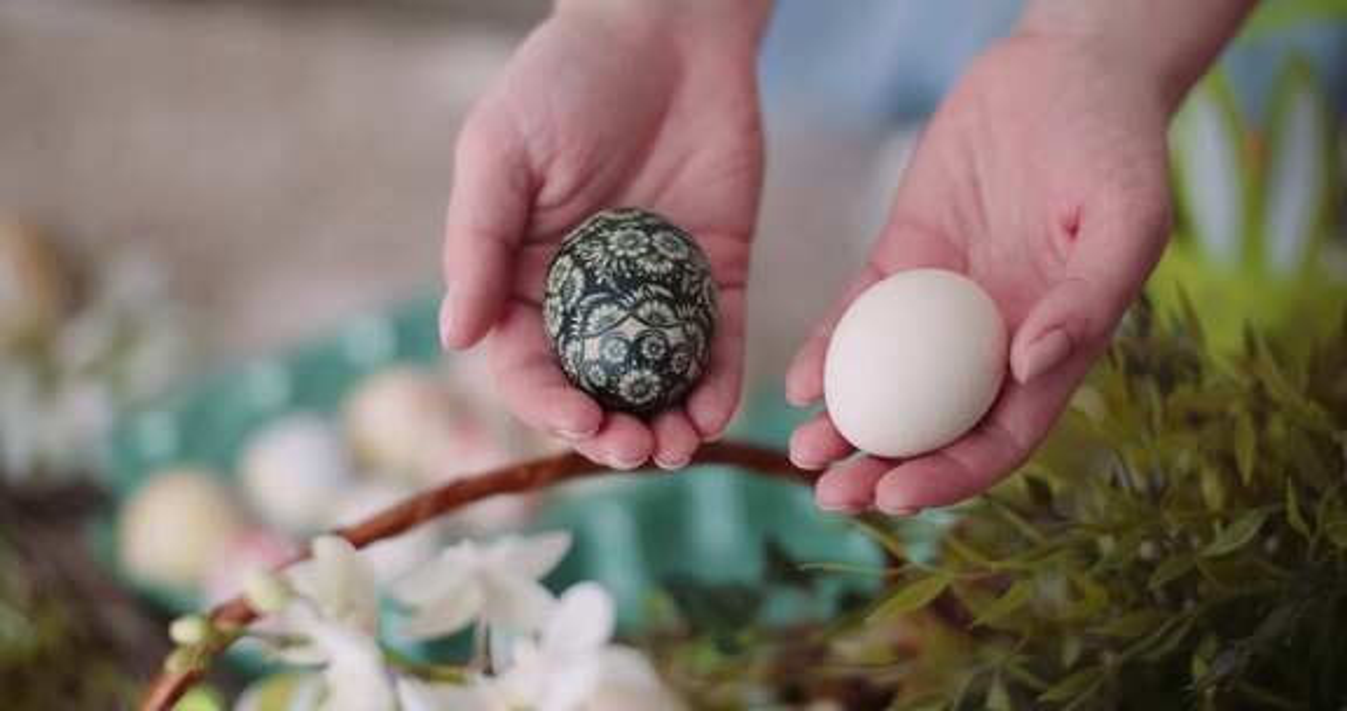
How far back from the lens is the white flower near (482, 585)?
Approximately 443 mm.
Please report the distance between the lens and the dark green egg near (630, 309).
Approximately 525 mm.
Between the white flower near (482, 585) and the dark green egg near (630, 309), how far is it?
Approximately 108 mm.
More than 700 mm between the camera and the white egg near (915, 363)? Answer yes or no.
No.
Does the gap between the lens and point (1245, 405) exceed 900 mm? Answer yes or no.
No.
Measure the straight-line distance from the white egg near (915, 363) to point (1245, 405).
Approximately 86 mm.
